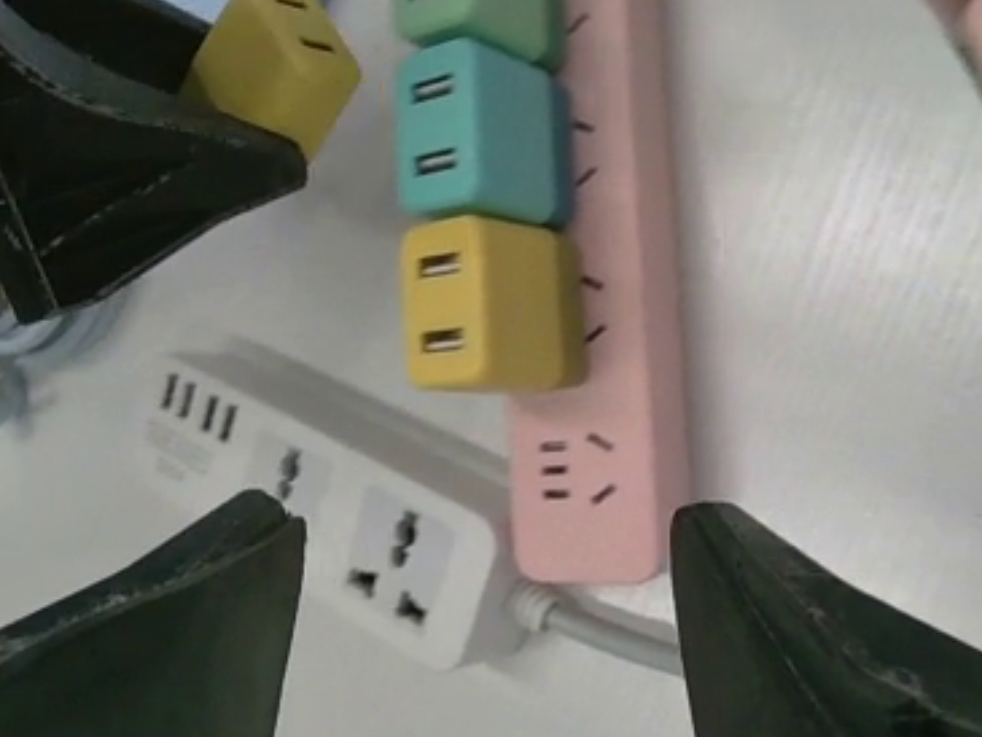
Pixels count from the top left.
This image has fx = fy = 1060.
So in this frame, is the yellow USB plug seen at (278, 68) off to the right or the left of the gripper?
left

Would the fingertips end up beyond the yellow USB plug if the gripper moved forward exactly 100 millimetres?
no

